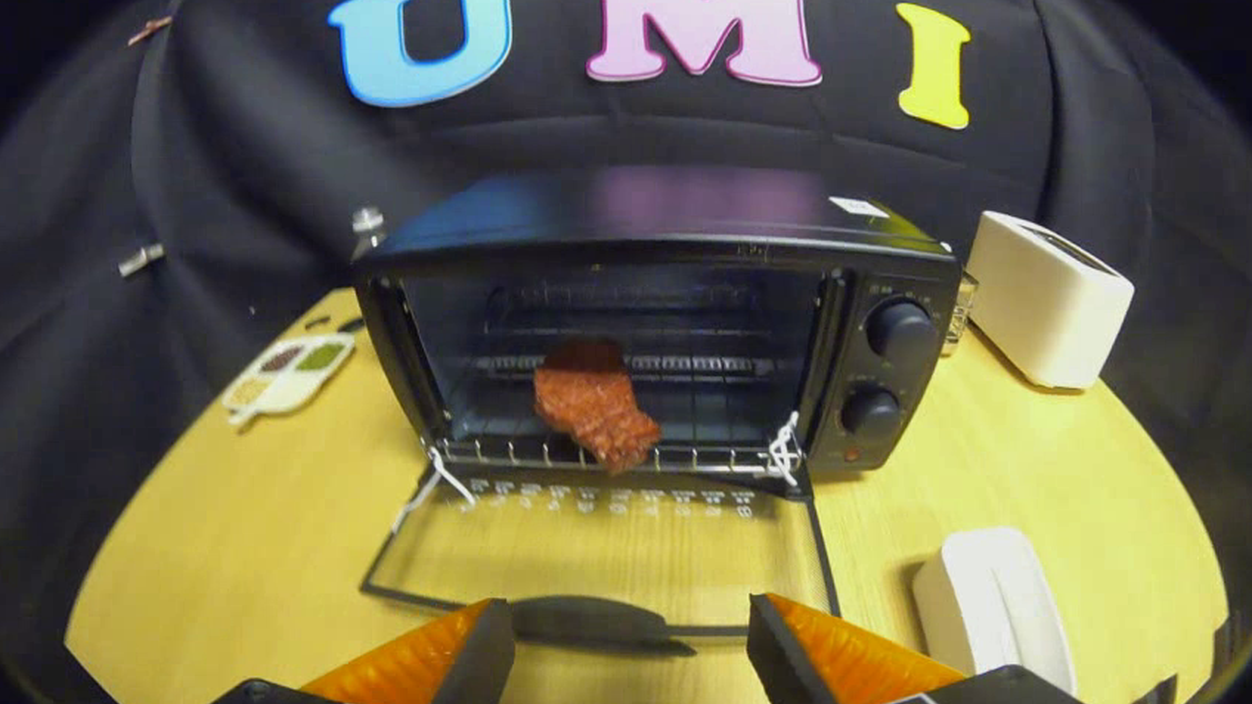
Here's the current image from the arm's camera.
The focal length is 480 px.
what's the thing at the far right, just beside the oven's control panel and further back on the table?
It's a white, box-shaped appliance with a slot on top that looks like a toaster.
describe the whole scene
A light wood table holds a black appliance with its glass door folded down, plus white items to the right and a divided tray of small colored foods to the left. Black cloth hangs behind it with big blue, pink and yellow letters reading UMI. Two orange and black gripper fingers reach in from the bottom edge.
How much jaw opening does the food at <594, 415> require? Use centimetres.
5.2cm
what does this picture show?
A gripper's view of an open black toaster oven with a reddish-brown, meat-like piece inside, on a light wood table.
